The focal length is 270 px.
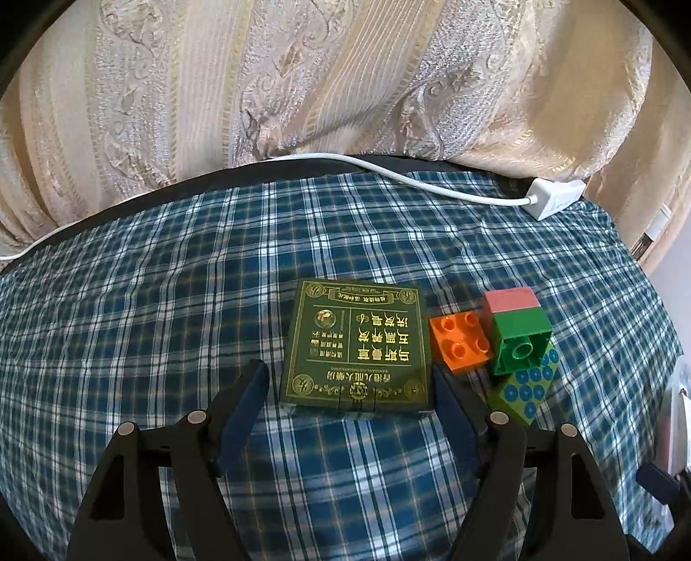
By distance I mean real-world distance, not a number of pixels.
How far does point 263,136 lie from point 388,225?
164 mm

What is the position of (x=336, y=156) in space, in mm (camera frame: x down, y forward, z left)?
(-152, 269, 11)

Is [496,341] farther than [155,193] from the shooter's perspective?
No

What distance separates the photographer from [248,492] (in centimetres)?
9.5

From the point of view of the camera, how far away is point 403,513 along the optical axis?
0.093 m

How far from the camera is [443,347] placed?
0.129 metres

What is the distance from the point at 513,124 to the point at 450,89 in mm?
152

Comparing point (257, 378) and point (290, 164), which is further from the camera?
point (290, 164)

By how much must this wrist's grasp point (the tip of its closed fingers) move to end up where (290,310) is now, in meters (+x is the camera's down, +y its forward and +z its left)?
(-0.024, 0.029, 0.034)

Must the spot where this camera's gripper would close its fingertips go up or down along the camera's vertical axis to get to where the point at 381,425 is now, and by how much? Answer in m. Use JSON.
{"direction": "down", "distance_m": 0.033}

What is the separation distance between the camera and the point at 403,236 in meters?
0.204

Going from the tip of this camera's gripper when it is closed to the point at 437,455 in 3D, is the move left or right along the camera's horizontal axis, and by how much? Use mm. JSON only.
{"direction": "right", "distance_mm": 47}

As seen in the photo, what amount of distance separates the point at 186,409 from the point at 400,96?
0.948 feet

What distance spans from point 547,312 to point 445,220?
0.122 meters

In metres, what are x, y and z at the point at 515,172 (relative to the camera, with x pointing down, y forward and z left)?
(-0.142, 0.245, -0.201)

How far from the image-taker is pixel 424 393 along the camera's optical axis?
10.4 centimetres

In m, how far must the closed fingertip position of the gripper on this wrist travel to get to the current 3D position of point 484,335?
0.080

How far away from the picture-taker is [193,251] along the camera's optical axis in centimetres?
18.5

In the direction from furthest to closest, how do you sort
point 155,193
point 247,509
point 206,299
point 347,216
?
point 155,193, point 347,216, point 206,299, point 247,509

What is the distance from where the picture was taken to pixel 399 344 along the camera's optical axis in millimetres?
117

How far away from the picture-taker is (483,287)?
0.180m

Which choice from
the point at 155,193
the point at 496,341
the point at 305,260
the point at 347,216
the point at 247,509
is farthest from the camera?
the point at 155,193

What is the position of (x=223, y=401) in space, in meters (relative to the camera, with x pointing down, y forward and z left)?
(0.038, 0.080, 0.043)

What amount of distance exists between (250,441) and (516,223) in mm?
301

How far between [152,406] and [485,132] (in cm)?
41.1

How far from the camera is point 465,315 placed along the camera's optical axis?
138 mm
